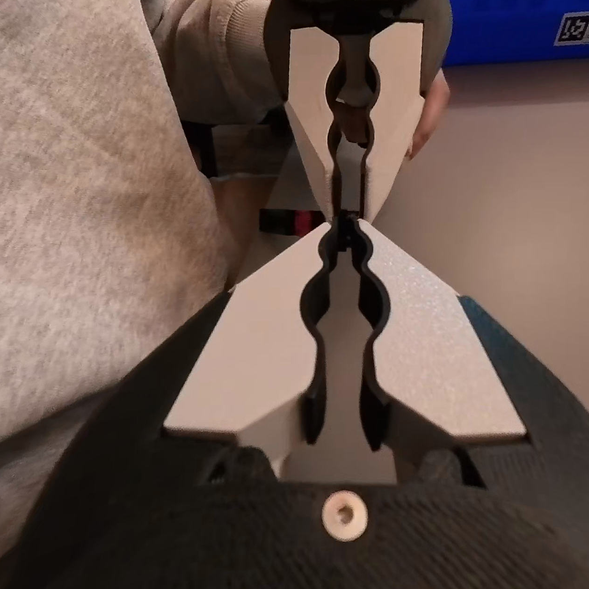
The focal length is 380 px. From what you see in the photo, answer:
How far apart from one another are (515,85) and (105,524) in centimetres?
42.3

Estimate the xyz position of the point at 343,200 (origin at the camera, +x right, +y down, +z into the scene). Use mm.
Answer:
(40, -74, 278)

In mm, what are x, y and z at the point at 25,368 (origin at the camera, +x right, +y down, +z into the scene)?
(-97, 25, 161)

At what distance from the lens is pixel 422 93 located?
15.6 cm

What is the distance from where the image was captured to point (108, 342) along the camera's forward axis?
0.188 m

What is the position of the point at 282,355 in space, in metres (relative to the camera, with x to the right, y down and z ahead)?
(-0.001, 0.012, 0.081)

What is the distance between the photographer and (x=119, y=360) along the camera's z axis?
18.6 centimetres

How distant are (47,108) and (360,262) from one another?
189 millimetres

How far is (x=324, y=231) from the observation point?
0.391 ft

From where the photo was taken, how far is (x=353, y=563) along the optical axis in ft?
0.160

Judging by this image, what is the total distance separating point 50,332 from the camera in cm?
17.4

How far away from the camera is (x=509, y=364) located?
2.85 inches

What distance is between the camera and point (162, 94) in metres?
0.252

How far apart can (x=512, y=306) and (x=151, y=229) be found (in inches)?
8.61

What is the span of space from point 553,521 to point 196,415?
5.8 centimetres

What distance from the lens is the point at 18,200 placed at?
18.9cm

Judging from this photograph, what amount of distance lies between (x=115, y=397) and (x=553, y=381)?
0.082m

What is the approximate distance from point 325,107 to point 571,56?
34.1cm
